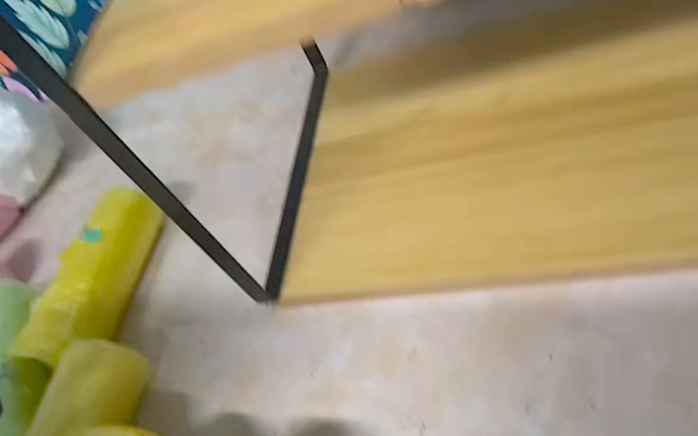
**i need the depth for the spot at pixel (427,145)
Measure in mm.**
Roughly 362 millimeters.

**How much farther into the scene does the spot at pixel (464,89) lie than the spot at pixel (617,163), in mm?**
That's about 81 millimeters.

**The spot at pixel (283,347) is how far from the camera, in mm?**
Estimated at 334 millimeters.

